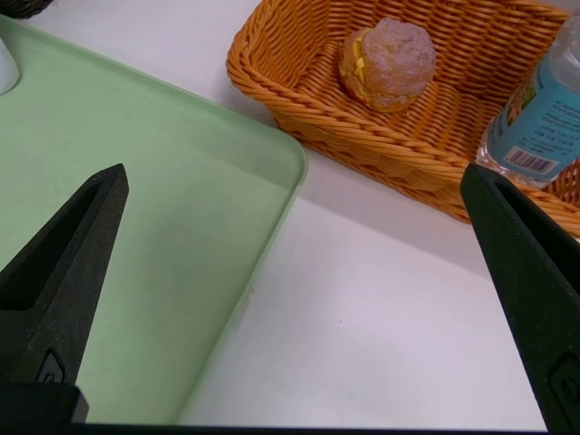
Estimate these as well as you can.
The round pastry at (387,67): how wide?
Maybe 2.9 in.
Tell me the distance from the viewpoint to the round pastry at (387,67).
13.3 in from the camera.
